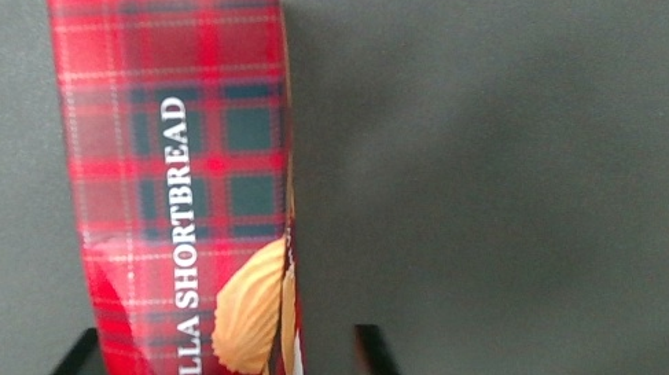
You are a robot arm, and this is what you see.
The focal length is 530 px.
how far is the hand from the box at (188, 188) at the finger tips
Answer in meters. 0.089 meters.
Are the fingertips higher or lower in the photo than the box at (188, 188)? Lower.
